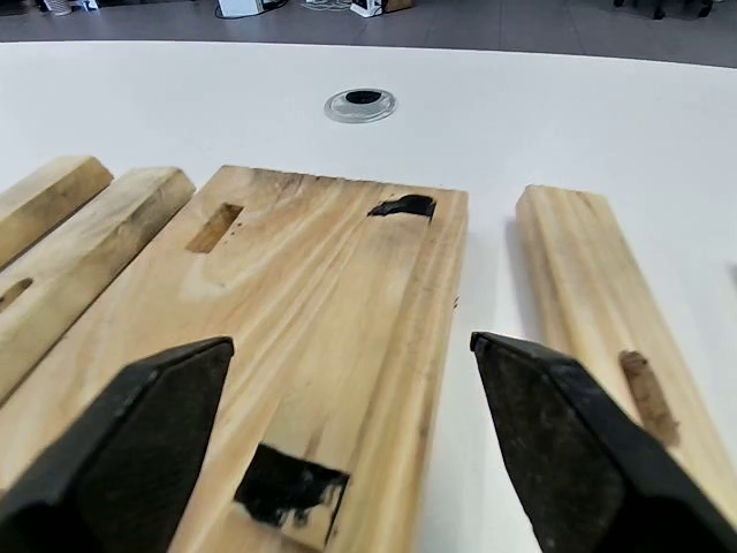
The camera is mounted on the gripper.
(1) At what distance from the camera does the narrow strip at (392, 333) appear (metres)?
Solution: The depth is 0.124 metres.
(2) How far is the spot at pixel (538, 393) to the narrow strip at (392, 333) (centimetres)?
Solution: They're about 6.1 centimetres apart.
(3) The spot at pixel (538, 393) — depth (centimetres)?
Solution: About 6.8 centimetres from the camera.
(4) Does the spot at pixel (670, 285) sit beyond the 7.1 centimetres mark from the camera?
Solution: Yes
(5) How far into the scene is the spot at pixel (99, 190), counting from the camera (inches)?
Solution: About 8.5 inches from the camera.
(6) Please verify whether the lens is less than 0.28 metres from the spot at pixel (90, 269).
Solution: Yes
